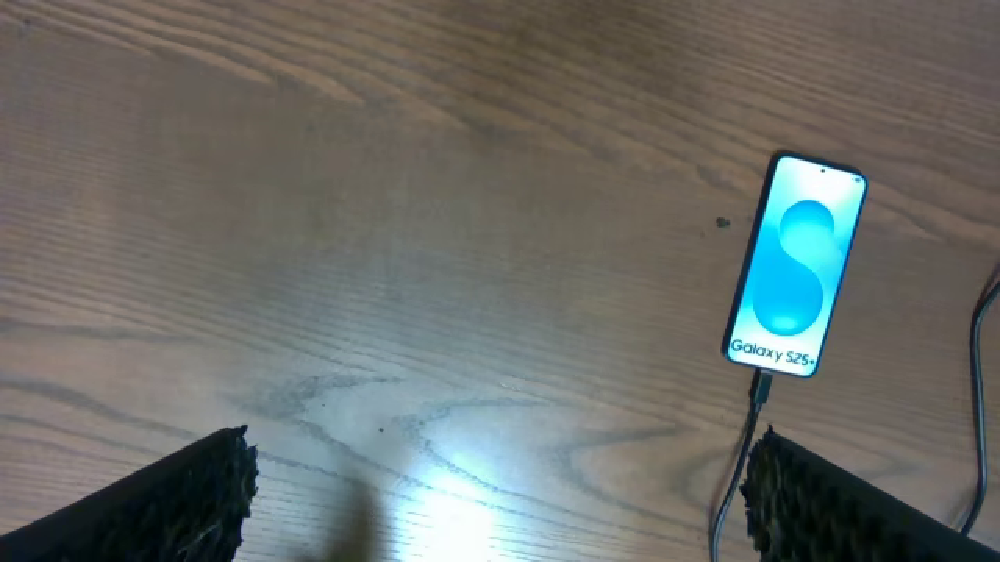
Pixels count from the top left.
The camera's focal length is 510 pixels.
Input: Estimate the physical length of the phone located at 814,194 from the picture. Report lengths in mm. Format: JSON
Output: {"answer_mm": 160}
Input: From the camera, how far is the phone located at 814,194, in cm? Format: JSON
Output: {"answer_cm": 37}
